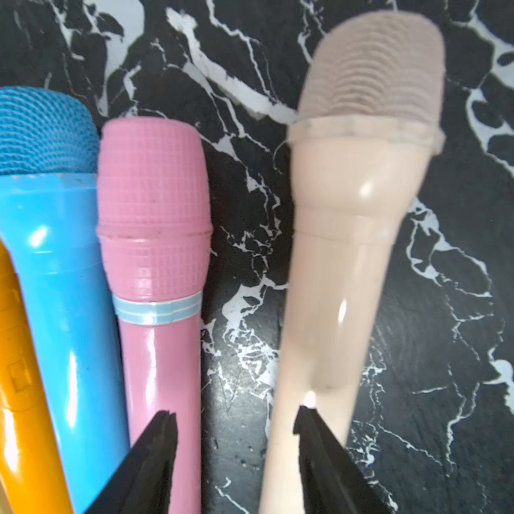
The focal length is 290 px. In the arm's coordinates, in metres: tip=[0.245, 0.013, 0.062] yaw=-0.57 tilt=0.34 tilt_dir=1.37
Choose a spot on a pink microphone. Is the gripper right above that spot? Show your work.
Pink microphone: pixel (154, 249)
Spot straight below the gripper: (252, 352)
Offset right in the picture: about -0.031 m
Offset up in the picture: about 0.054 m
Picture right, in the arm's axes = (cos(yaw), sin(yaw)) = (cos(-0.57), sin(-0.57)) = (0.842, -0.540)
Picture up, in the arm's axes = (-sin(yaw), cos(yaw)) = (0.540, 0.842)
Move = offset right * picture right + offset up * picture up = -0.031 * (0.842, -0.540) + 0.054 * (0.540, 0.842) = (0.003, 0.062) m
Target = tip + move = (0.245, 0.013) + (0.003, 0.062) = (0.248, 0.075) m
Length of the move = sqrt(0.003^2 + 0.062^2) = 0.062 m
Lined up (within 0.02 m)? 0.062 >= 0.02, so no
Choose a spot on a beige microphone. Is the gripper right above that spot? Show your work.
Beige microphone: pixel (350, 267)
Spot straight below the gripper: (252, 352)
Offset right in the picture: about 0.037 m
Offset up in the picture: about 0.048 m
Picture right, in the arm's axes = (cos(yaw), sin(yaw)) = (cos(-0.57), sin(-0.57)) = (0.842, -0.540)
Picture up, in the arm's axes = (-sin(yaw), cos(yaw)) = (0.540, 0.842)
Move = offset right * picture right + offset up * picture up = 0.037 * (0.842, -0.540) + 0.048 * (0.540, 0.842) = (0.057, 0.020) m
Target = tip + move = (0.245, 0.013) + (0.057, 0.020) = (0.302, 0.033) m
Length of the move = sqrt(0.057^2 + 0.020^2) = 0.060 m
Lined up (within 0.02 m)? 0.060 >= 0.02, so no
